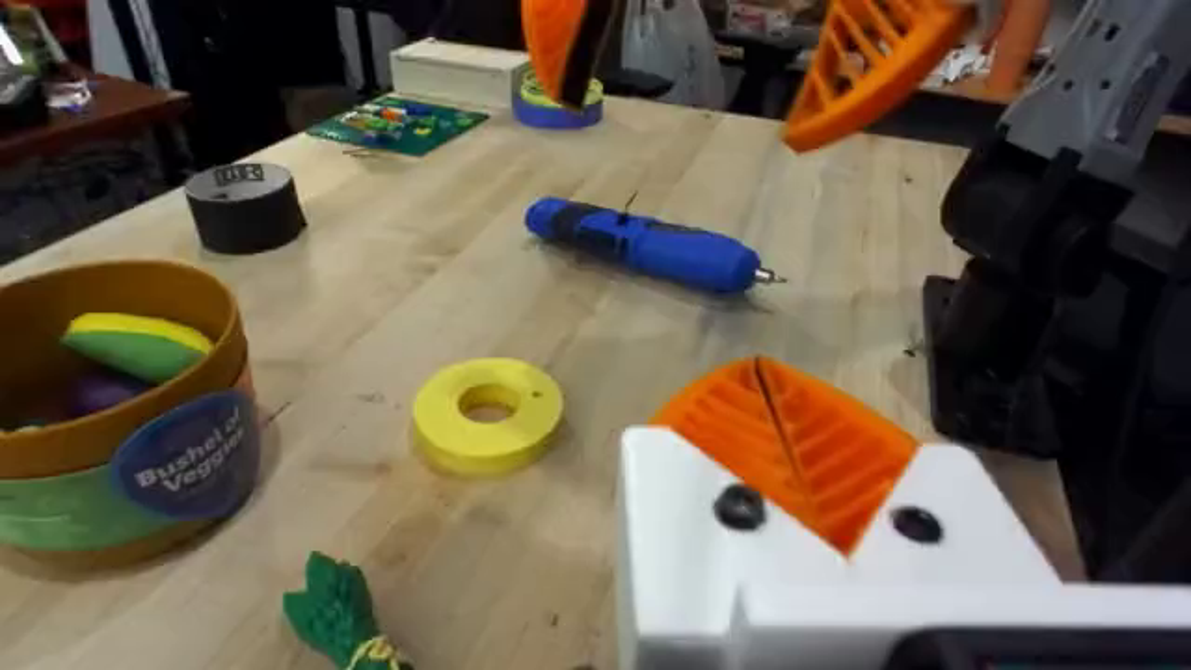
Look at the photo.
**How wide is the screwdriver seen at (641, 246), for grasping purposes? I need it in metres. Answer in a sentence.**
The span of the screwdriver seen at (641, 246) from edge to edge is 0.045 m.

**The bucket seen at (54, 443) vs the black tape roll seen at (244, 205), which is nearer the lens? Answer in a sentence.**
The nearer to the camera, of the bucket seen at (54, 443) and the black tape roll seen at (244, 205), is the bucket.

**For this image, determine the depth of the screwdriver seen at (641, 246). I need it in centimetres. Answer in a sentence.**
The screwdriver seen at (641, 246) lies at roughly 54.5 cm from the camera.

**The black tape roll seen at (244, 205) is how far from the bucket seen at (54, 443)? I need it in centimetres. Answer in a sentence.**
Measured point to point, the bucket seen at (54, 443) and the black tape roll seen at (244, 205) are 33.4 cm apart.

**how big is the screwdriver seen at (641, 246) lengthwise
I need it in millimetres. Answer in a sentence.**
Based on the photo, the length of the screwdriver seen at (641, 246) is estimated at 227 mm.

